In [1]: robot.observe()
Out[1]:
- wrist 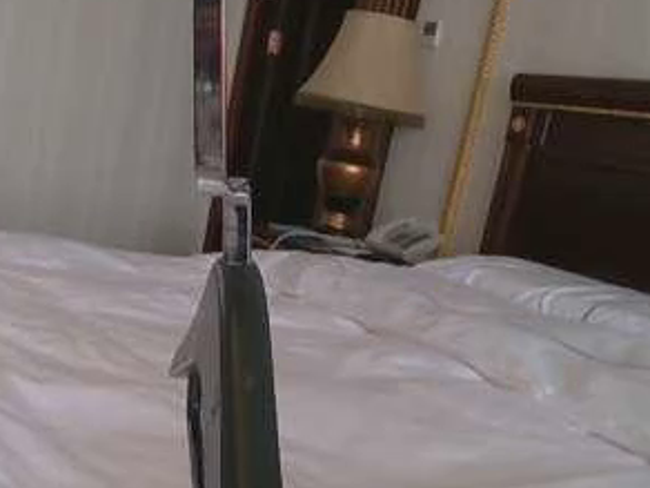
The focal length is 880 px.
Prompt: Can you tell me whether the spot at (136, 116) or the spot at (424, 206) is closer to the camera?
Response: The spot at (424, 206)

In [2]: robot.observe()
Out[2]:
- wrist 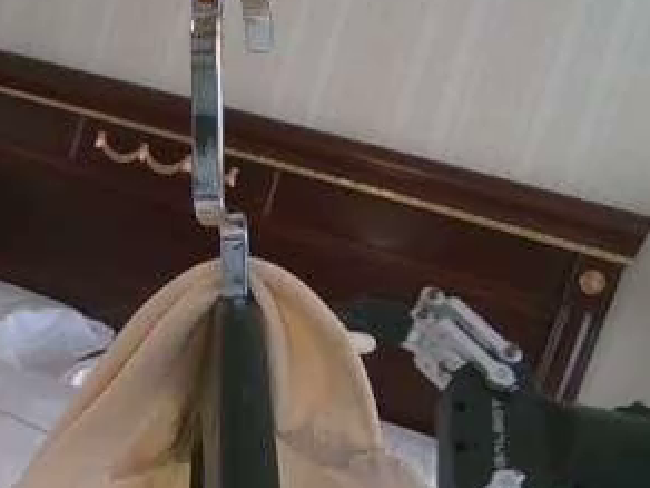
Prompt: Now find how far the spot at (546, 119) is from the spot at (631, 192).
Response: About 22 cm

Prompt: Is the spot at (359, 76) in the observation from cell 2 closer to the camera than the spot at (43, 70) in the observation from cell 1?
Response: Yes

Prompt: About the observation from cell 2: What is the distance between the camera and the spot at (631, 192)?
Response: About 180 cm

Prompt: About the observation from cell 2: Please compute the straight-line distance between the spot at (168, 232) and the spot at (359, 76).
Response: About 53 cm

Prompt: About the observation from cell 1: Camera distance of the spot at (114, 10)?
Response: About 381 cm

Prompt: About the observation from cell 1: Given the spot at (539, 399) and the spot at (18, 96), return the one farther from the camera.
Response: The spot at (18, 96)

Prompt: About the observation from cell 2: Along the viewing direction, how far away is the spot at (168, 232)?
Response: About 193 cm

